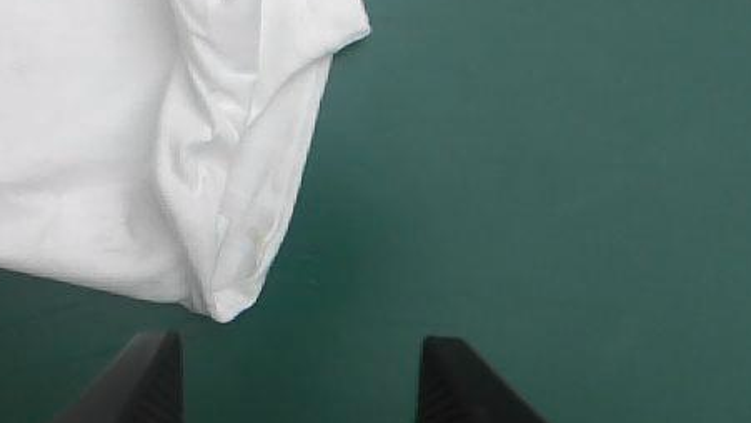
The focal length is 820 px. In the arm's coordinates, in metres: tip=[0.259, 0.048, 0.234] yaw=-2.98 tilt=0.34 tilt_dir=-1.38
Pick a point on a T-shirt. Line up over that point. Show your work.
T-shirt: pixel (232, 290)
Going straight down, the gripper lands at: (296, 265)
Error right in the picture ≈ -0.022 m
Error up in the picture ≈ -0.008 m
Picture right, in the arm's axes = (cos(yaw), sin(yaw)) = (cos(-2.98), sin(-2.98)) = (-0.987, -0.161)
Picture up, in the arm's axes = (-sin(yaw), cos(yaw)) = (0.161, -0.987)
Move = error right × picture right + error up × picture up = -0.022 × (-0.987, -0.161) + (-0.008) × (0.161, -0.987) = (0.020, 0.011) m
Target = tip + move = (0.259, 0.048) + (0.020, 0.011) = (0.279, 0.059) m
Length of the move = √(0.020² + 0.011²) = 0.023 m
Lined up before moving (within 0.02 m)? 0.023 ≥ 0.02, so no
